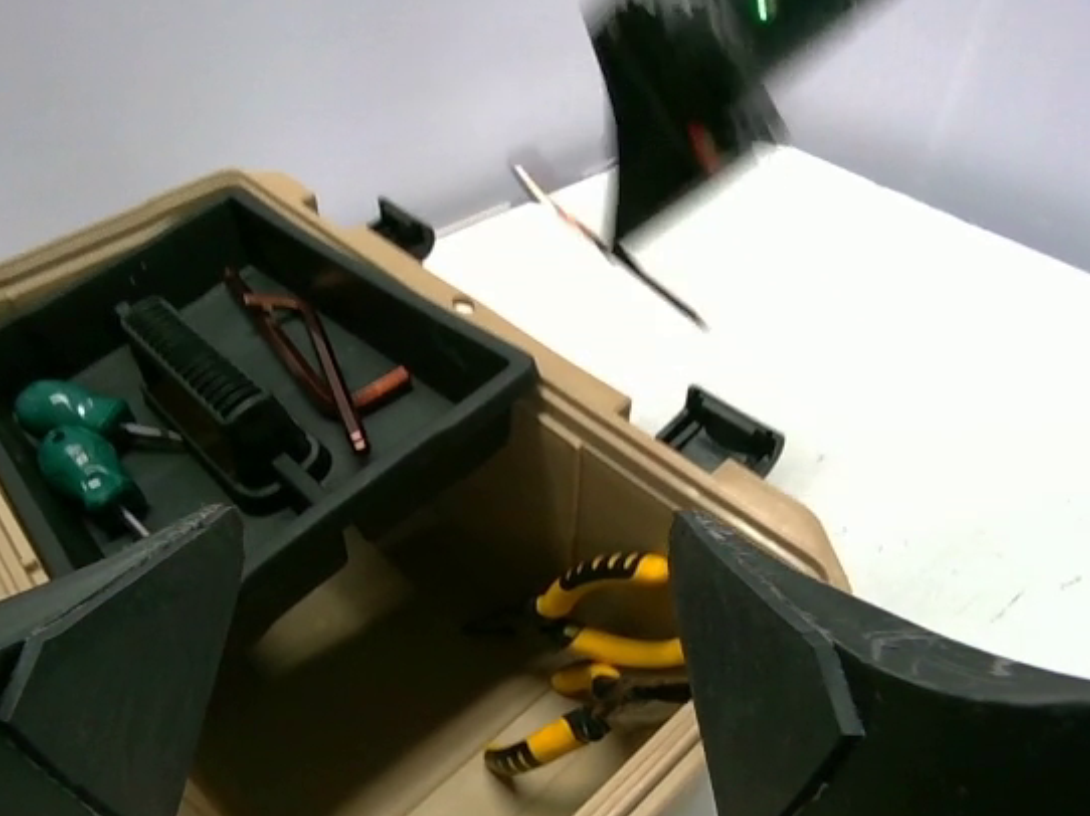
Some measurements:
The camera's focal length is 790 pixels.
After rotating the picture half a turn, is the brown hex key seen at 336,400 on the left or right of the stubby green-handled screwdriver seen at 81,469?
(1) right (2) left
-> 2
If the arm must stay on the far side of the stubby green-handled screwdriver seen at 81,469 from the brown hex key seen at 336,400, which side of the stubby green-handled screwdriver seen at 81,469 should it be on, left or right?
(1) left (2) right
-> 1
